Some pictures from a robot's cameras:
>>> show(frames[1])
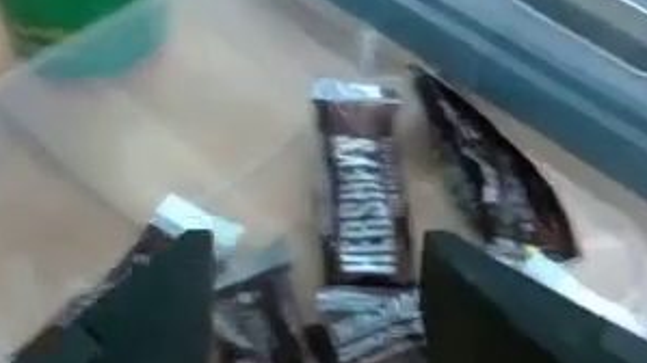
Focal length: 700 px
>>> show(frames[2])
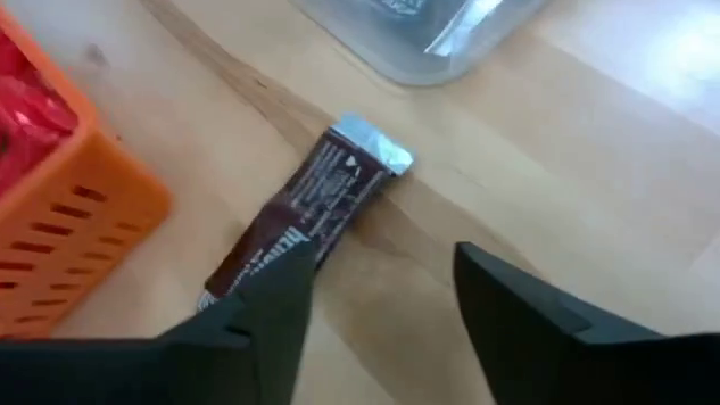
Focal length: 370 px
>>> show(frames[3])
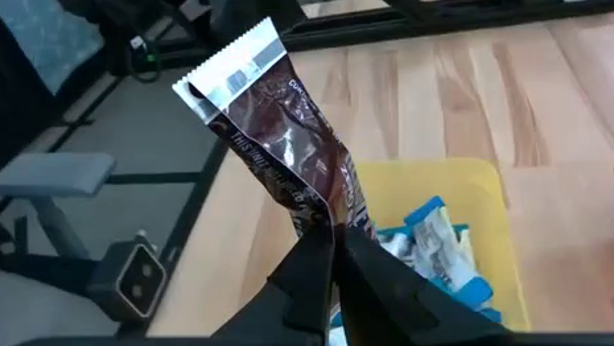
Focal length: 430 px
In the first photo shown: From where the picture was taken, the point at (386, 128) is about 24 centimeters away.
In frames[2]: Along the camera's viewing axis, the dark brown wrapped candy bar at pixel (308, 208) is 13 centimeters out.
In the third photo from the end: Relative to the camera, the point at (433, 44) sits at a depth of 27 centimeters.
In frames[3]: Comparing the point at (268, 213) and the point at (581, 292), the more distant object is the point at (268, 213).
